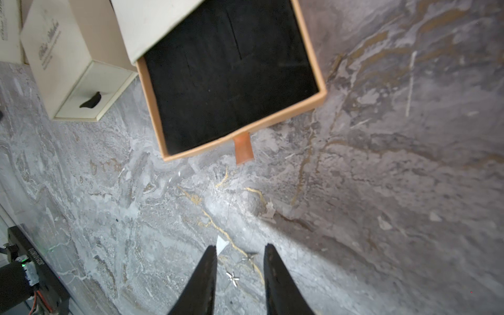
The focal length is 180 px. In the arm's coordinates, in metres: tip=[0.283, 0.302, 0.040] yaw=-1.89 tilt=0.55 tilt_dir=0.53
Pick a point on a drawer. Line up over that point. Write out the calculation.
Drawer: pixel (104, 78)
Spot straight below the gripper: (260, 231)
Offset right in the picture ≈ -0.122 m
Offset up in the picture ≈ 0.102 m
Picture right, in the arm's axes = (cos(yaw), sin(yaw)) = (cos(-1.89), sin(-1.89)) = (-0.314, -0.949)
Picture up, in the arm's axes = (-sin(yaw), cos(yaw)) = (0.949, -0.314)
Move = offset right × picture right + offset up × picture up = -0.122 × (-0.314, -0.949) + 0.102 × (0.949, -0.314) = (0.135, 0.084) m
New position = tip + move = (0.283, 0.302) + (0.135, 0.084) = (0.418, 0.386) m
Distance to move = √(0.135² + 0.084²) = 0.159 m
Lined up before the move (within 0.02 m)? 0.159 ≥ 0.02, so no
